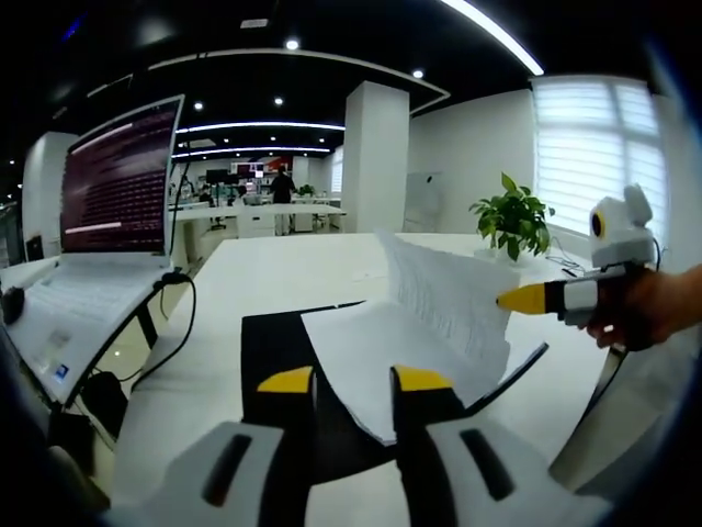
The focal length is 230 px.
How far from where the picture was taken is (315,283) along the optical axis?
55.8cm

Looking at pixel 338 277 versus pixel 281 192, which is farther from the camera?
pixel 281 192

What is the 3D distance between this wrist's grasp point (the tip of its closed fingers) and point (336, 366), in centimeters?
19.2

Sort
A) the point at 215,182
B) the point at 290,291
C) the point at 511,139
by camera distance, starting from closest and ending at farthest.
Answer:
the point at 290,291, the point at 511,139, the point at 215,182

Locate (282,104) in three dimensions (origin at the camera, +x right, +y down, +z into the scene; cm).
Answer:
(-142.9, -317.1, 369.2)

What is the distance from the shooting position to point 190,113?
9.504 feet

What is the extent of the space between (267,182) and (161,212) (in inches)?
218.88

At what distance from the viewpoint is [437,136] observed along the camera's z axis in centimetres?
323.2

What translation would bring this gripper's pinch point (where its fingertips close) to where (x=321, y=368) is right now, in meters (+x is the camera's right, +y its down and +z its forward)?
(-0.046, 0.082, 0.168)

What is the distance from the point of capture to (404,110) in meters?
2.689

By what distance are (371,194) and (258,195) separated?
2031 millimetres

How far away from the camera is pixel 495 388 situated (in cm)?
22.5

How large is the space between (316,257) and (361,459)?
2.159ft

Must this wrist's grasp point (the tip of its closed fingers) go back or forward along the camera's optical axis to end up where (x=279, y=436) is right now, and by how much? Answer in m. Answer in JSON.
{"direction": "back", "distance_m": 0.063}

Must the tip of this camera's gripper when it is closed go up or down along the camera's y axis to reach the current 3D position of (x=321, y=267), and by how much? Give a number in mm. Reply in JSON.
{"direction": "up", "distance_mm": 45}

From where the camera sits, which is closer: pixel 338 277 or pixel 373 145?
pixel 338 277

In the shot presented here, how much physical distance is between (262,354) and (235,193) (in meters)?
5.462

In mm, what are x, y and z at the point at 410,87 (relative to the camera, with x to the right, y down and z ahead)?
(913, -2795, 2817)

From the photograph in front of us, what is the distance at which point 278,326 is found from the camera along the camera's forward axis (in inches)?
14.56

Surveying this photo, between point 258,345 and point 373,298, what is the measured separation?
0.871 feet

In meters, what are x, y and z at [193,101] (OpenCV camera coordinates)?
(-2.891, -2.911, 2.623)

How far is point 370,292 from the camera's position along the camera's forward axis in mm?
525

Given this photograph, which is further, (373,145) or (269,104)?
(269,104)

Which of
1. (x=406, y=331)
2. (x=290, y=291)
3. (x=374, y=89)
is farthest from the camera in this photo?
(x=374, y=89)

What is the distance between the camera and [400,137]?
110.55 inches

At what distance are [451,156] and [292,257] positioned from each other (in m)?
3.236

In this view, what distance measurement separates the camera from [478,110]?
7.785ft
